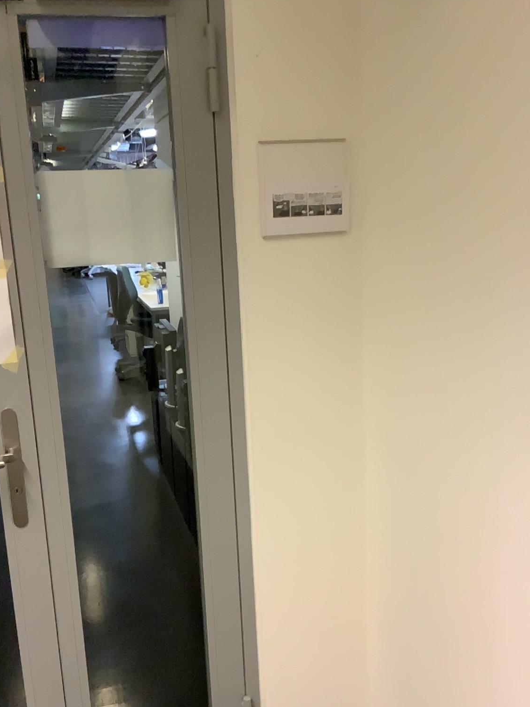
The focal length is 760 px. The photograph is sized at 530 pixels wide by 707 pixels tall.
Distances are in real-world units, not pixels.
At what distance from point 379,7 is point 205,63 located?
1.27 feet

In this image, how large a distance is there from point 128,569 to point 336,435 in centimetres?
175

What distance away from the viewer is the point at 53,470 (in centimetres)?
175

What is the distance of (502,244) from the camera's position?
1.28 meters

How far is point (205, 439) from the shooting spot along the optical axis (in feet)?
6.03

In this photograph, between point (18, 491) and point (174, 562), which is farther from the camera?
point (174, 562)

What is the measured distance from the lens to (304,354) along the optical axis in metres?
1.84

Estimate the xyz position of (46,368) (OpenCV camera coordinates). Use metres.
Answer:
(-0.49, 0.03, 1.71)

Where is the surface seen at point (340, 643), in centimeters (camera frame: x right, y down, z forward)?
(20, 78, 202)

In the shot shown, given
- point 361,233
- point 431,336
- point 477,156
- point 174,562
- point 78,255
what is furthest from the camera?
point 174,562

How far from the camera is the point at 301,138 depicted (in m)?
1.75

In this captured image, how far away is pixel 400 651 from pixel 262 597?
0.37m

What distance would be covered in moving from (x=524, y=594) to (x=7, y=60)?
56.5 inches

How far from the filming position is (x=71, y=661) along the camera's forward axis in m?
1.83

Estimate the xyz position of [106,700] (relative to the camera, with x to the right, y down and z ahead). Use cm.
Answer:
(-51, 111, 240)

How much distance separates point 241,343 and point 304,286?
20 cm

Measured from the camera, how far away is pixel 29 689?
5.91ft

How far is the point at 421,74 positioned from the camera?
1481mm

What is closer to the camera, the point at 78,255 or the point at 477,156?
the point at 477,156

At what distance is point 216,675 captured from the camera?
1.96m

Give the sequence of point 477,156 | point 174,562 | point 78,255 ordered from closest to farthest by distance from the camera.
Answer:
point 477,156, point 78,255, point 174,562

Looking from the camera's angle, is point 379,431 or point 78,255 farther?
point 379,431

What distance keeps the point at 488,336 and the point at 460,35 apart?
20.6 inches
